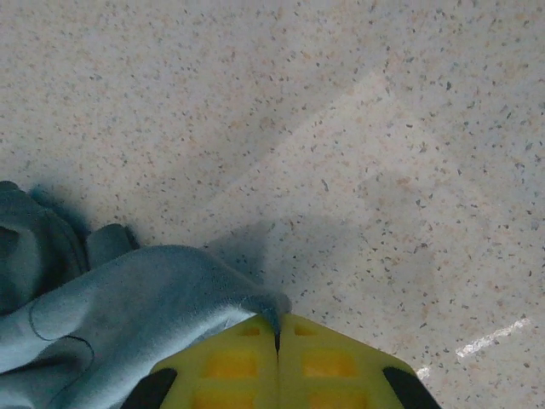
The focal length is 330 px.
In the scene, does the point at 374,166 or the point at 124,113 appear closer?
the point at 374,166

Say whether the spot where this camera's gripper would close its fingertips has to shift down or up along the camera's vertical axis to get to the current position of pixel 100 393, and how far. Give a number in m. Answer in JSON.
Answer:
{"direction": "down", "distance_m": 0.059}

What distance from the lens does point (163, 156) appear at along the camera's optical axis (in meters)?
0.24

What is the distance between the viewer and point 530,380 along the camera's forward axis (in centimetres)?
17.4

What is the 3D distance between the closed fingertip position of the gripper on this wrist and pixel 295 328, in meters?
0.01

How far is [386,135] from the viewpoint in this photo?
0.19m

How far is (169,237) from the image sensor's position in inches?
9.45

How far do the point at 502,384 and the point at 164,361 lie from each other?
0.19 meters

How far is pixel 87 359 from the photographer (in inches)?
6.94

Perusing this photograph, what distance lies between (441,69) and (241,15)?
0.421ft

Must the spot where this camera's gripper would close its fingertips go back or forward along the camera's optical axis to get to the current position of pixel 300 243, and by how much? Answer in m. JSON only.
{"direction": "forward", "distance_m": 0.117}

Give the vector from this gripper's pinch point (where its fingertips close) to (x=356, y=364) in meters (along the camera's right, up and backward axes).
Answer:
(0.015, 0.004, 0.028)

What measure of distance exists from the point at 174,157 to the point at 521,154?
0.21 meters

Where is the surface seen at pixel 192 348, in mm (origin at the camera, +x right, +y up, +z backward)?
(-17, -30, -71)

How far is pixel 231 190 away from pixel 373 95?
0.347 feet

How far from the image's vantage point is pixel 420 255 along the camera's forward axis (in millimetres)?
188

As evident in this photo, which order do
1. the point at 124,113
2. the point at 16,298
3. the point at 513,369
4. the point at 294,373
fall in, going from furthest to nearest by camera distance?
the point at 124,113
the point at 16,298
the point at 513,369
the point at 294,373

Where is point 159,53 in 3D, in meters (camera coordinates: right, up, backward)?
(-0.081, 0.110, -0.236)

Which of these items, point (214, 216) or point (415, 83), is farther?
point (214, 216)

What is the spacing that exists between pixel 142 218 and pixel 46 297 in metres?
0.08

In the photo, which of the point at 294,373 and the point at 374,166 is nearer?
the point at 294,373

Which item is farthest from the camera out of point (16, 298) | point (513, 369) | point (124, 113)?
point (124, 113)

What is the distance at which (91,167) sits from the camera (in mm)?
259

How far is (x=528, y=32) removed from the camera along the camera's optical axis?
0.17m

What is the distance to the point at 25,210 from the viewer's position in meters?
0.23

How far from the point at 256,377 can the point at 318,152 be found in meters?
0.16

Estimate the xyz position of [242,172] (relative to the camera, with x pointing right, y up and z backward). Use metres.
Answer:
(-0.021, 0.023, -0.220)
